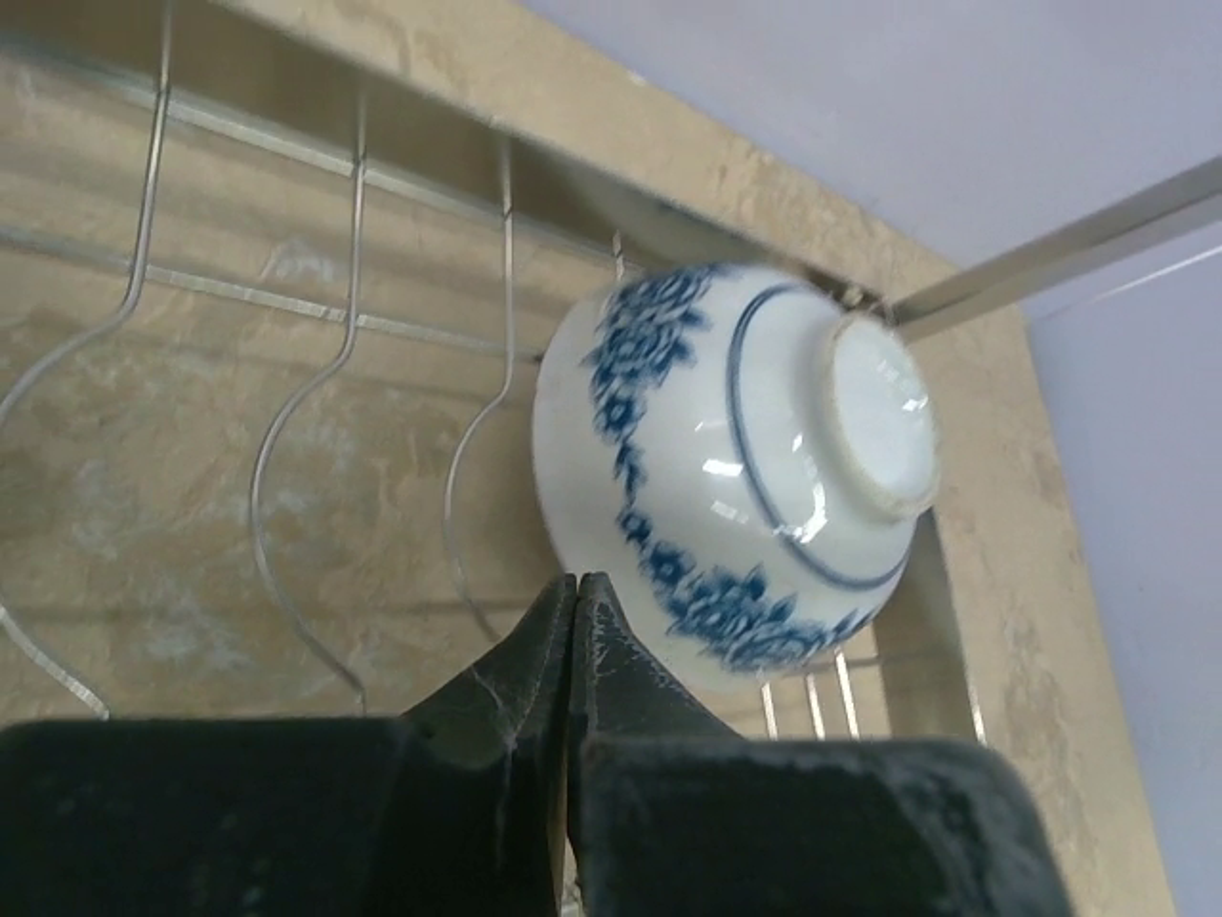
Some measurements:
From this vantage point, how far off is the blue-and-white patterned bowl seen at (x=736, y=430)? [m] 0.155 m
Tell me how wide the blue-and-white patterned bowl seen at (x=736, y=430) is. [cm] 9.7 cm
